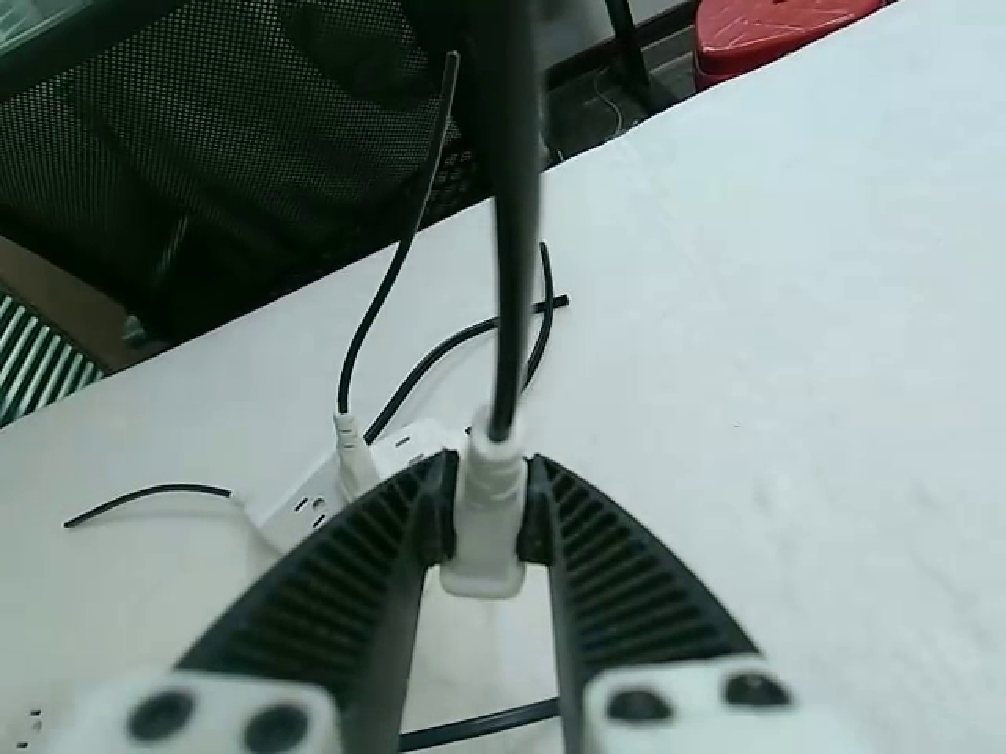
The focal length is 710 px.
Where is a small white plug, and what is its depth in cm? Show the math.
Pixel: (483, 569)
Opposite edges: (457, 499), (522, 511)
Size in the image = sqrt((522 - 457)^2 + (511 - 499)^2) = 66 px
Real size ≈ 1.1 cm
Distance from the camera = focal length * real size / size in the image = 710 * 1.1 / 66 = 11.8 cm
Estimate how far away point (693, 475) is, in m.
0.26
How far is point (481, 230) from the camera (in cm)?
42.0
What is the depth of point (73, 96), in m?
0.52
